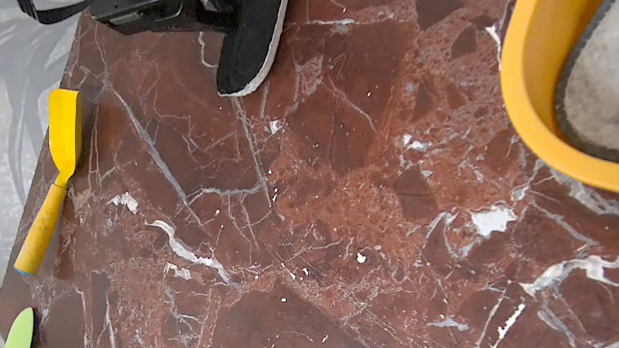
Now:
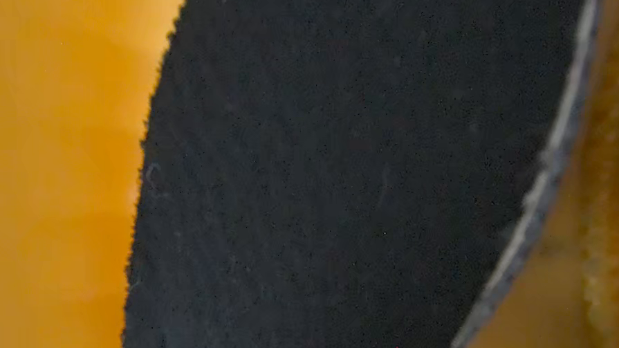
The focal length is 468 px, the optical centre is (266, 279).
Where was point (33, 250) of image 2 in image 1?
out of view
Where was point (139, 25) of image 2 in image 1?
out of view
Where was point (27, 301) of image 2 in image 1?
out of view
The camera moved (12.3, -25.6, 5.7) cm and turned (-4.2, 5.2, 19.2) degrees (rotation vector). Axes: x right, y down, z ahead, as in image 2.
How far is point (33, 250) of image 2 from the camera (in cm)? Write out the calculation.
Same point in image 1: out of view, so can't triangulate
Depth ≈ 11.8 cm
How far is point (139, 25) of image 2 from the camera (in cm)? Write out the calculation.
Same point in image 1: out of view, so can't triangulate
Depth ≈ 12.9 cm
